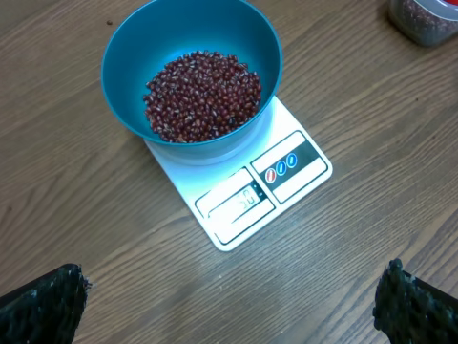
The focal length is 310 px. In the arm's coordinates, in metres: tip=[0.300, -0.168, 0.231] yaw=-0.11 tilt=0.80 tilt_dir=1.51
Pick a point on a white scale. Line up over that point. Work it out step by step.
White scale: at (238, 189)
Spot straight below the gripper: (245, 282)
Offset right in the image ≈ -0.008 m
Offset up in the image ≈ 0.093 m
Image right, in the arm's axes = (cos(yaw), sin(yaw)) = (cos(-0.11), sin(-0.11)) = (0.994, -0.110)
Image up, in the arm's axes = (-sin(yaw), cos(yaw)) = (0.110, 0.994)
Move = offset right × image right + offset up × image up = -0.008 × (0.994, -0.110) + 0.093 × (0.110, 0.994) = (0.002, 0.093) m
Target = tip + move = (0.300, -0.168) + (0.002, 0.093) = (0.302, -0.075) m
Length of the move = √(0.002² + 0.093²) = 0.093 m
Lined up before moving (within 0.02 m)? 0.093 ≥ 0.02, so no
